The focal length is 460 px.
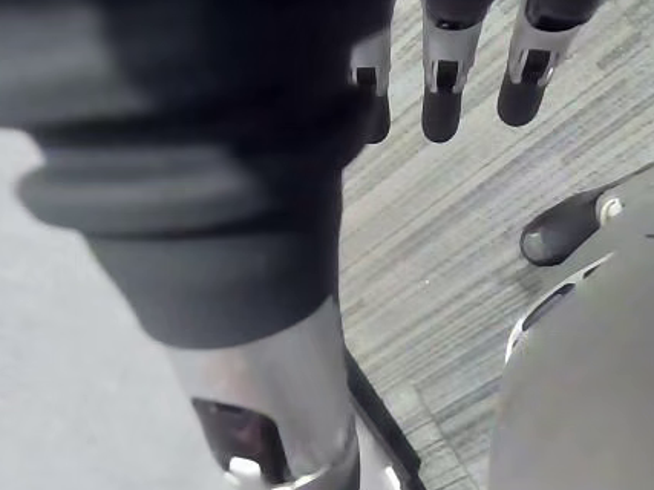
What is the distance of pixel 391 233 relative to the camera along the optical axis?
677mm

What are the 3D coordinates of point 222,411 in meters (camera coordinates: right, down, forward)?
(-0.016, 0.026, 0.073)

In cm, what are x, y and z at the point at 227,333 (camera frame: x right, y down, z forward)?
(-1.4, 1.2, 6.7)

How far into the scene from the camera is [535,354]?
147 millimetres

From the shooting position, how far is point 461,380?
2.059 feet

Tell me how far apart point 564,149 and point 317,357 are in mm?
607

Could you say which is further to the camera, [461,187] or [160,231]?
[461,187]

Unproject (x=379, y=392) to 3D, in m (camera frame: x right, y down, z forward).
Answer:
(0.079, 0.220, 0.680)

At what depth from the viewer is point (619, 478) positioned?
0.082m

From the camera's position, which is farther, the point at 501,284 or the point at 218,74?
the point at 501,284

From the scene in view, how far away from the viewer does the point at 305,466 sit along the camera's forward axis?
80mm

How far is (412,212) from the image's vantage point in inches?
26.11

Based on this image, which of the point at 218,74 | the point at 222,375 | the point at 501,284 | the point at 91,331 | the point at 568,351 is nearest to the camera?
the point at 218,74

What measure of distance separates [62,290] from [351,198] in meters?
0.394

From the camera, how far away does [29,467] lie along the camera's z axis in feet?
1.148

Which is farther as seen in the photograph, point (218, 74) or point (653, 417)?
point (653, 417)

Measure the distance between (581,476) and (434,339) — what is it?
566mm

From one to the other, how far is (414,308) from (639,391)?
0.571 metres

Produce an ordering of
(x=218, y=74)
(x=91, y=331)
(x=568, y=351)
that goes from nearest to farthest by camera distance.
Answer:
(x=218, y=74)
(x=568, y=351)
(x=91, y=331)

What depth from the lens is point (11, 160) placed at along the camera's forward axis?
52.4 centimetres

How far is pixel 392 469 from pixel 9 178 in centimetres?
60.2

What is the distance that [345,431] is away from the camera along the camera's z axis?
0.085 metres

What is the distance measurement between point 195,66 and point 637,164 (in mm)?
638
